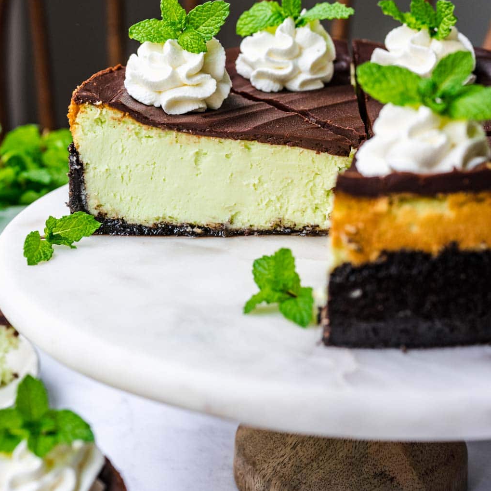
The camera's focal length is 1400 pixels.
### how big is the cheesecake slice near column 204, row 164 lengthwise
10.7cm

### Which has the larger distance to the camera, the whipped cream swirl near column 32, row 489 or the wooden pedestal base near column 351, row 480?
the wooden pedestal base

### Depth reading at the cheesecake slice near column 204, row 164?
54.2cm

